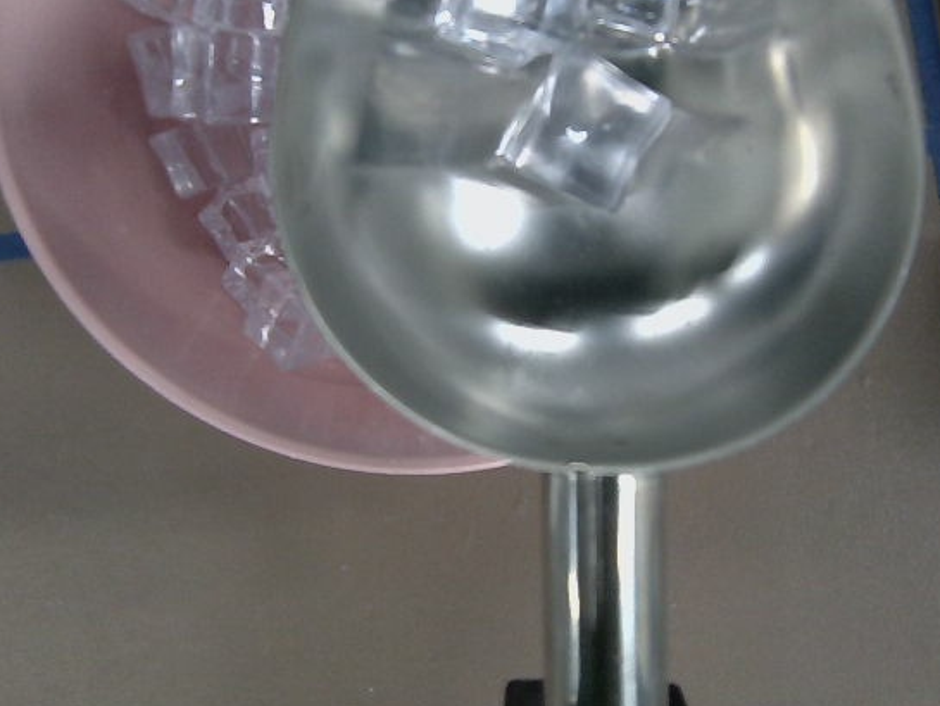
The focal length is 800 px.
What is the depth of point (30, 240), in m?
0.187
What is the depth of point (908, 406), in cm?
27.5
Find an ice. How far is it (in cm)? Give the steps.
Pixel: (580, 140)
Opposite edges: (550, 189), (619, 72)
Size in pixels = √((619 − 550)² + (189 − 72)²) = 136 px
Actual size ≈ 2.3 cm
Depth = focal length × actual size ÷ size in pixels = 800 × 2.3 ÷ 136 = 13.5 cm
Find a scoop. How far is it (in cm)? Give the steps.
Pixel: (611, 347)
Opposite edges: (311, 300), (892, 300)
Size in pixels = 892 − 311 = 581 px
Actual size ≈ 8.5 cm
Depth = focal length × actual size ÷ size in pixels = 800 × 8.5 ÷ 581 = 11.7 cm
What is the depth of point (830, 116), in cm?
12.7
